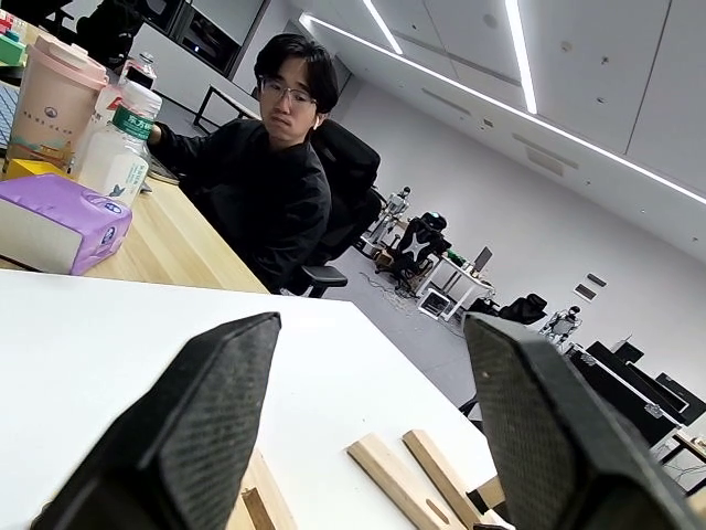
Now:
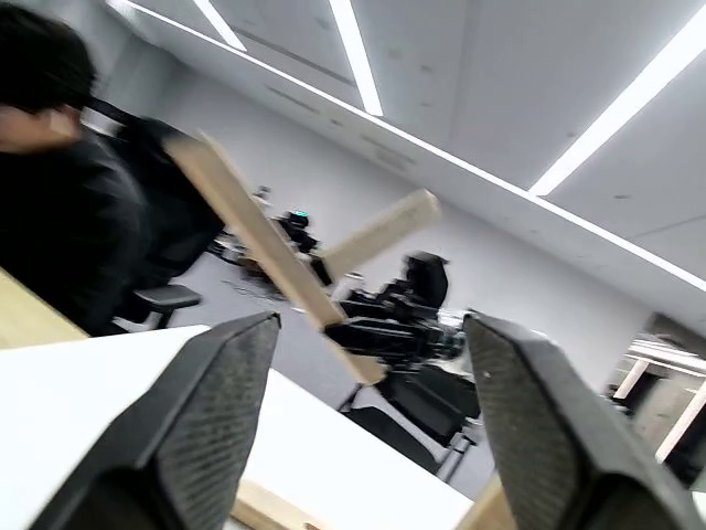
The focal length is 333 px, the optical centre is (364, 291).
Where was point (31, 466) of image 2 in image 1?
hidden
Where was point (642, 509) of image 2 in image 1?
on the gripper
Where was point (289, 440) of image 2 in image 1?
[416, 421]
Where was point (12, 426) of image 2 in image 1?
hidden
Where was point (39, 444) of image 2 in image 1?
hidden
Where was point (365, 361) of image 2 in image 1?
hidden
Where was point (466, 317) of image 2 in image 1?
on the gripper
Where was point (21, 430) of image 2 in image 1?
hidden
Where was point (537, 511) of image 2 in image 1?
on the gripper
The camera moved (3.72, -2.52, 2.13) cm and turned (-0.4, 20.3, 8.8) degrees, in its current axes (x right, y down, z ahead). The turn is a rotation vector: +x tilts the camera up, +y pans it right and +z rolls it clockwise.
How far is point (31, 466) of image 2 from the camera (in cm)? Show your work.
Same point in image 1: hidden, so can't triangulate
Depth by eye ≈ 27.9 cm
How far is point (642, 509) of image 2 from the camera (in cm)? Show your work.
Same point in image 1: it moves with the camera, so can't triangulate
Depth by eye ≈ 4.5 cm
